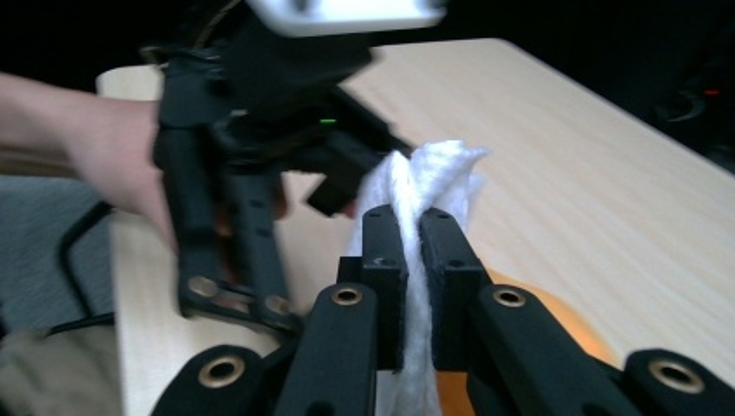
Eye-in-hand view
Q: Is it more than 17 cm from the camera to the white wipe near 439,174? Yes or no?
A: No
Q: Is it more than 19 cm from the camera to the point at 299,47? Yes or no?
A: No
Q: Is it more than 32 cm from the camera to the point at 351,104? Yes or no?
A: No
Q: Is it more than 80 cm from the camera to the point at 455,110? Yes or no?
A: No
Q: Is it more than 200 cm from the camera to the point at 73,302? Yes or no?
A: No
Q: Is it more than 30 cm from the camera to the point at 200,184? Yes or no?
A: No
